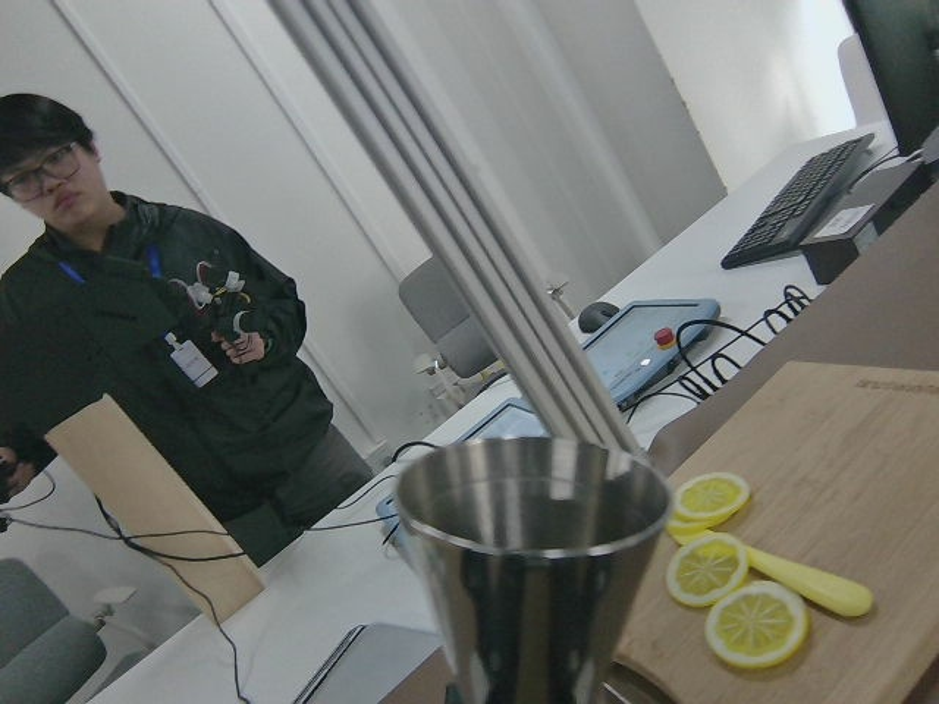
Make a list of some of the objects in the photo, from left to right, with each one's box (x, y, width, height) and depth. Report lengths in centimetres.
- gray office chair: [0, 559, 142, 145]; 185.7 cm
- wooden board: [45, 395, 218, 225]; 102.9 cm
- black computer mouse: [578, 301, 41, 32]; 131.3 cm
- wooden cutting board: [616, 362, 323, 342]; 48.5 cm
- lemon slice: [666, 534, 82, 73]; 45.3 cm
- yellow knife: [669, 529, 204, 88]; 38.3 cm
- lemon slice: [675, 472, 75, 53]; 51.4 cm
- lemon slice: [706, 581, 102, 88]; 39.6 cm
- black keyboard: [720, 133, 154, 135]; 119.4 cm
- black box: [800, 163, 132, 122]; 94.5 cm
- black monitor: [844, 0, 95, 155]; 86.1 cm

